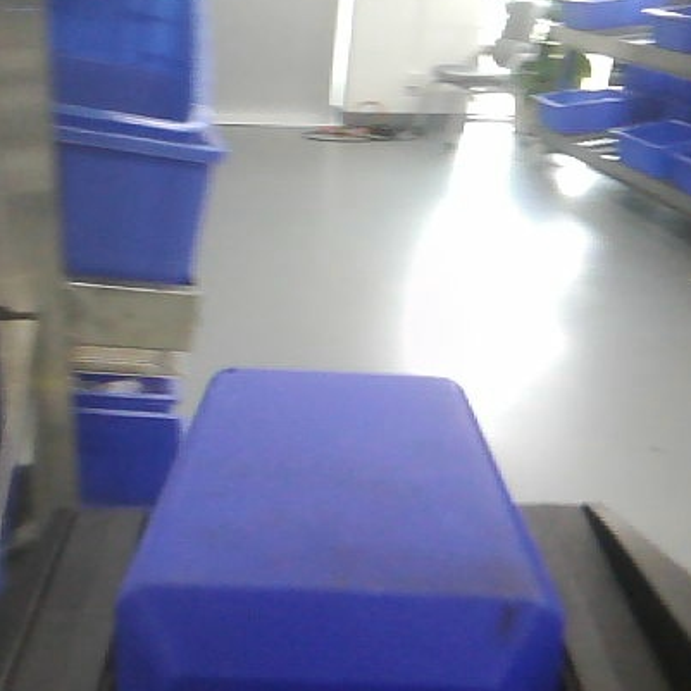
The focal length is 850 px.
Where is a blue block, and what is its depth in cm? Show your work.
Location: (338, 548)
Edges: (130, 571), (545, 571)
Size in the image = 545 - 130 = 415 px
Actual size: about 3.8 cm
Distance from the camera = focal length * actual size / size in the image = 850 * 3.8 / 415 = 7.8 cm
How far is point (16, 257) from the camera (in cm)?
73.2
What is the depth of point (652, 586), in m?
0.088
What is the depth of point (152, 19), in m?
1.070
